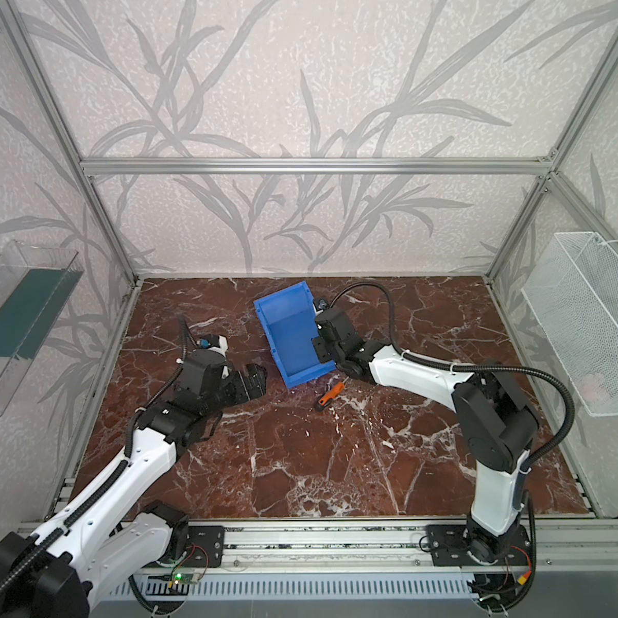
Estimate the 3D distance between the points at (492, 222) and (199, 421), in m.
1.009
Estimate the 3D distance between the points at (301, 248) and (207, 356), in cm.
64.5
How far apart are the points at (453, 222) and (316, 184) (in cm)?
43.5
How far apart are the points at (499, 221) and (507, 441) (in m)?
0.833
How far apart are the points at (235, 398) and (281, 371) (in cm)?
21.1
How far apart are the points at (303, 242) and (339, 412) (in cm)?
52.9
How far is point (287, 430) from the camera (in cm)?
91.0
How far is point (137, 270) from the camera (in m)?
1.252
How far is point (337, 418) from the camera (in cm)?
93.1
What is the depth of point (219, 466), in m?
0.857
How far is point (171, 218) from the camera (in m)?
1.107
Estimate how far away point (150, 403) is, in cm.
61.4
